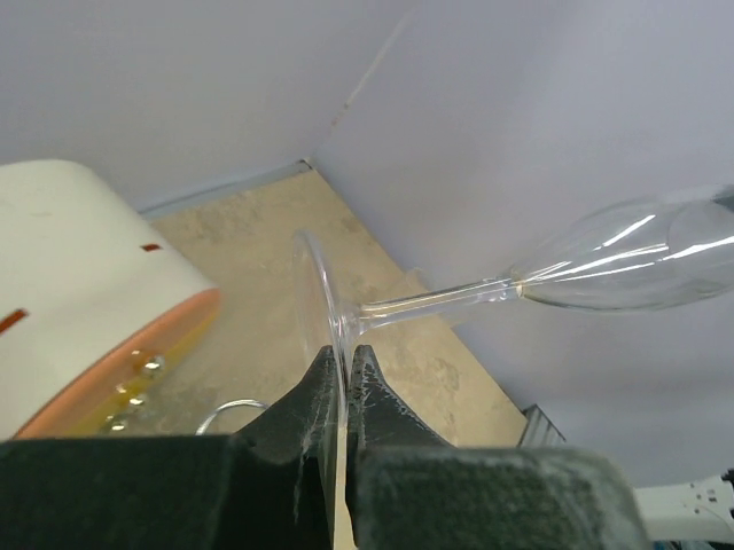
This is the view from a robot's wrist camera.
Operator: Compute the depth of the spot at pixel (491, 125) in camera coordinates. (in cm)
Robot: The depth is 78.5 cm.
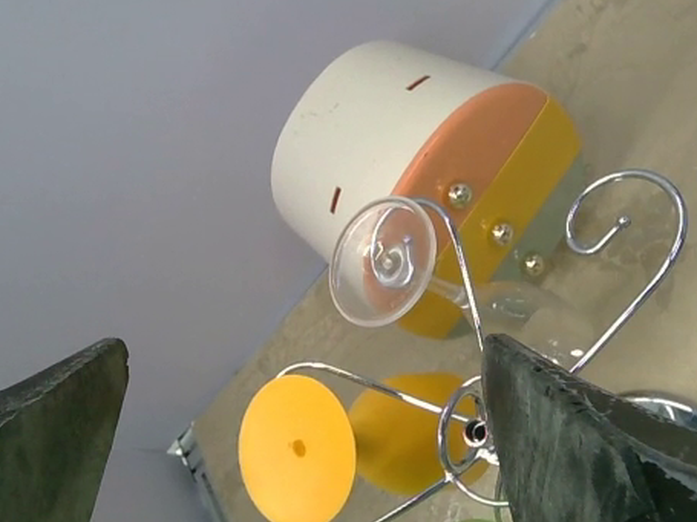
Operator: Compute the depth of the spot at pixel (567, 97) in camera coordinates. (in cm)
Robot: The depth is 66.9 cm.
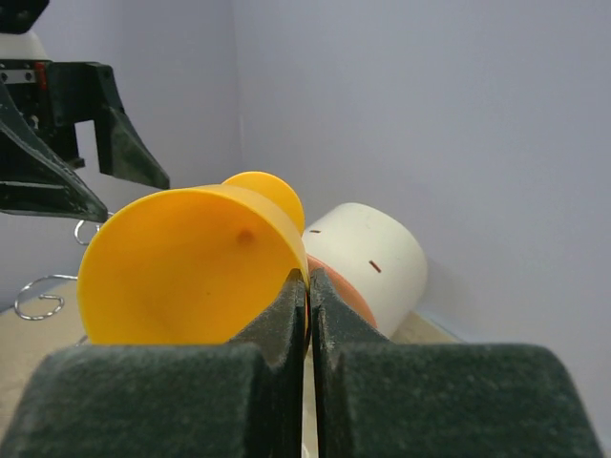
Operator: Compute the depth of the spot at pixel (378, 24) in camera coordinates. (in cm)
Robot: The depth is 59.0 cm.
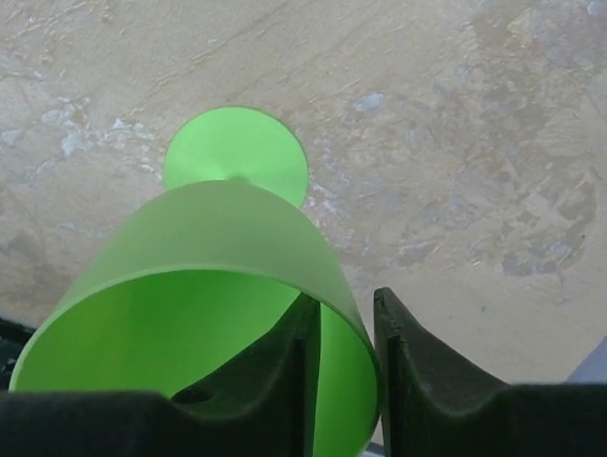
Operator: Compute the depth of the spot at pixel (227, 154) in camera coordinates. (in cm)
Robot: The depth is 25.7 cm.
